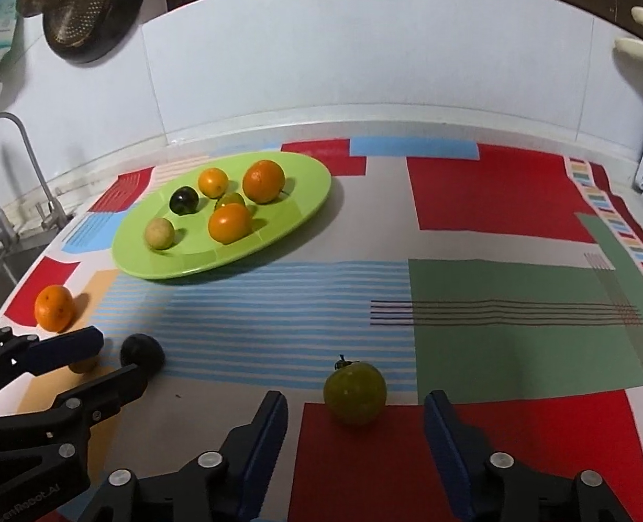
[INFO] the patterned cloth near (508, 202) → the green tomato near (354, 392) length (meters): 0.247
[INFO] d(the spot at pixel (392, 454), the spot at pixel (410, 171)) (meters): 0.284
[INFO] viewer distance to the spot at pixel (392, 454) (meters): 0.119
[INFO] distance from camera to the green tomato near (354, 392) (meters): 0.123
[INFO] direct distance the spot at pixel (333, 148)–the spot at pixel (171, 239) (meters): 0.215
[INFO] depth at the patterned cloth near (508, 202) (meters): 0.270
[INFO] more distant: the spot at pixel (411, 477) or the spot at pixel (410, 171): spot at pixel (410, 171)
